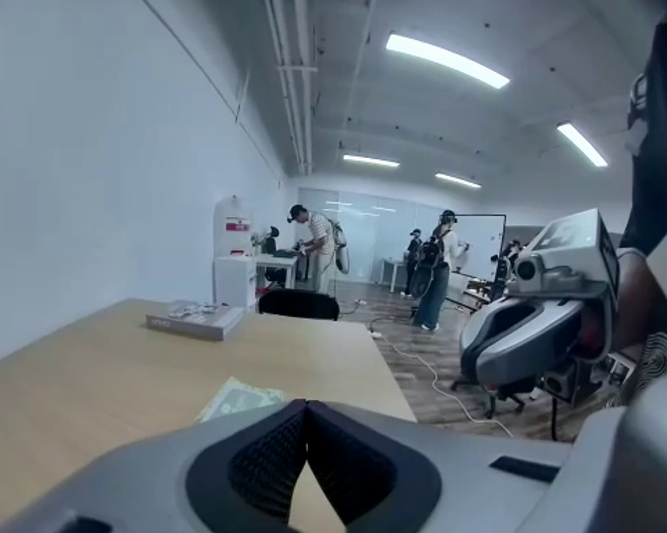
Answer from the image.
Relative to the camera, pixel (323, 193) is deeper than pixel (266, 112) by 228cm.
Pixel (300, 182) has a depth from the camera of 498cm.
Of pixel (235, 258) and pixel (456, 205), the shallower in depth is pixel (235, 258).
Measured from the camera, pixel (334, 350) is 56cm away.
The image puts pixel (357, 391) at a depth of 39cm.
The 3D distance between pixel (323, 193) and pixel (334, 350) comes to 493cm.
